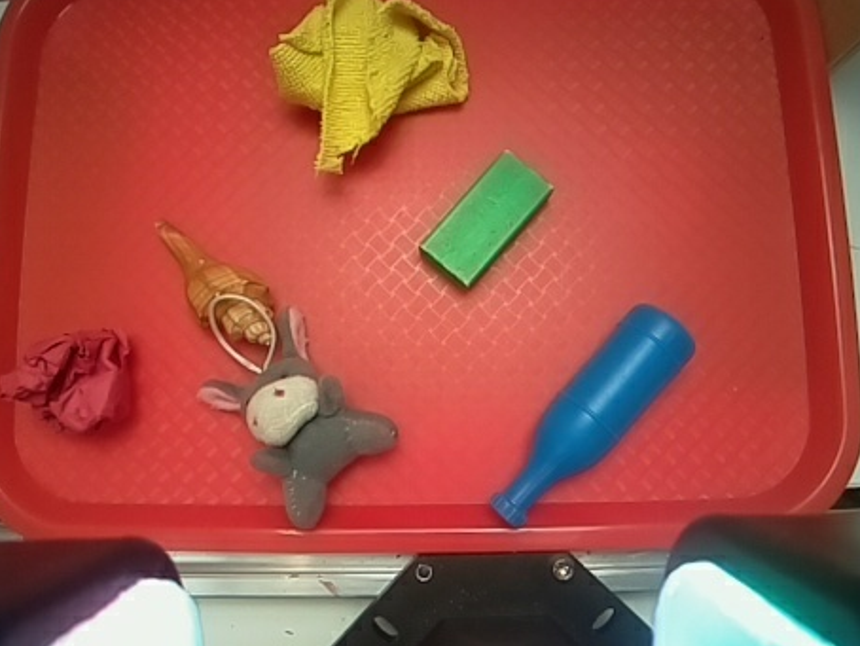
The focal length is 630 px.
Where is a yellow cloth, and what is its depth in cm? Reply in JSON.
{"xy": [364, 59], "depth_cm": 27.6}
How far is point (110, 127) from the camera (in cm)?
31.1
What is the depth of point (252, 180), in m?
0.305
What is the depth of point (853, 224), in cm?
29.5
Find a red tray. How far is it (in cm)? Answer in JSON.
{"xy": [779, 230], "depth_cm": 29.6}
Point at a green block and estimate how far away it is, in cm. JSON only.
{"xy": [489, 220], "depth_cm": 28.7}
